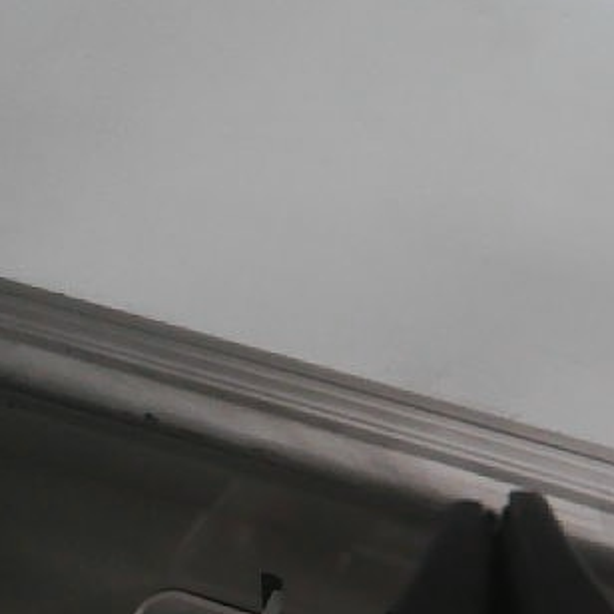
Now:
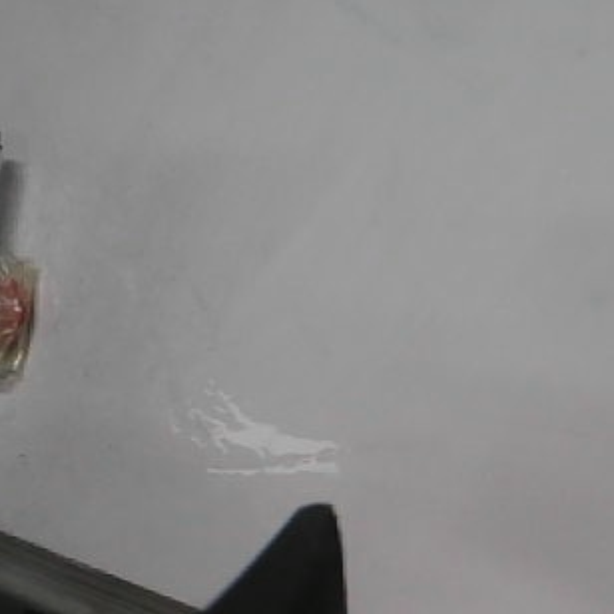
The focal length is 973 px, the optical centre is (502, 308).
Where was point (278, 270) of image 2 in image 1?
out of view
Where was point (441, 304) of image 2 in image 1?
out of view
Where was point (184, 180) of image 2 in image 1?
out of view
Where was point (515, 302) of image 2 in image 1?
out of view
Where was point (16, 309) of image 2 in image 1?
out of view
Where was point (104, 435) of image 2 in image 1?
out of view
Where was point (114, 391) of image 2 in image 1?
out of view
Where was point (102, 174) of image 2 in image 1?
out of view
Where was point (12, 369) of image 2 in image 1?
out of view
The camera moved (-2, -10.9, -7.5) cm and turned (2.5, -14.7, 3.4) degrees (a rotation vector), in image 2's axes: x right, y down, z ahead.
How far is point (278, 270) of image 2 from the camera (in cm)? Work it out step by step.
Same point in image 1: out of view, so can't triangulate
Depth ≈ 34.5 cm
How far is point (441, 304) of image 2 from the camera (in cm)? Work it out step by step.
Same point in image 1: out of view, so can't triangulate
Depth ≈ 31.9 cm
